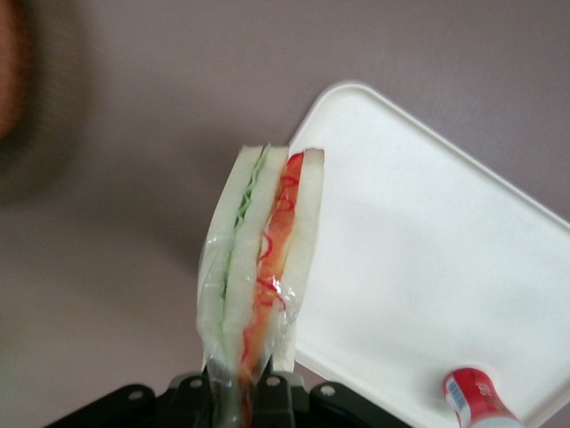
Of the spot at <362, 253> and the wedge-shaped white-bread sandwich at <258, 267>, the more distant from the viewpoint is the spot at <362, 253>.
The vector from the tray at <419, 267> to the spot at <384, 306> has a length of 5.3cm.
The straight-line distance between the wedge-shaped white-bread sandwich at <258, 267> and the spot at <441, 366> is 31.5cm.
Seen from the camera, the spot at <163, 264> lies at a depth of 37.1cm.
A string stretched from the spot at <398, 315> to the spot at <384, 183> would measure 13.8cm.
The range from the camera to the tray at <419, 267> is 34.0cm.
